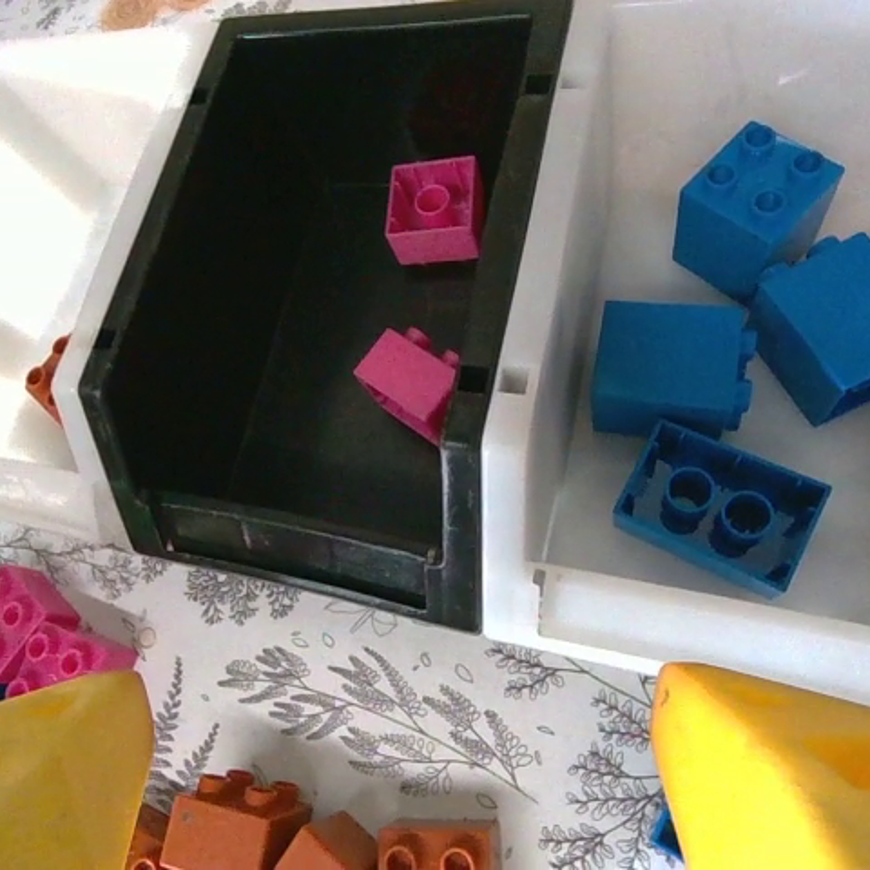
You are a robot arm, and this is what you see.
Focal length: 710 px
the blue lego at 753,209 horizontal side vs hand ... right
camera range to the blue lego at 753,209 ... 201 millimetres
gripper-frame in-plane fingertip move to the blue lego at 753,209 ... 103 millimetres right; 45 millimetres up
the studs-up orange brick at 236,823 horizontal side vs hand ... left
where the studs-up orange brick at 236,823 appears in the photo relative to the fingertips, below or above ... below
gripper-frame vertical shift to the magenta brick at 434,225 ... 32 millimetres up
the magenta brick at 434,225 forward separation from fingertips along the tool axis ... 196 millimetres
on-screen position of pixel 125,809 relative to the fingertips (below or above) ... below
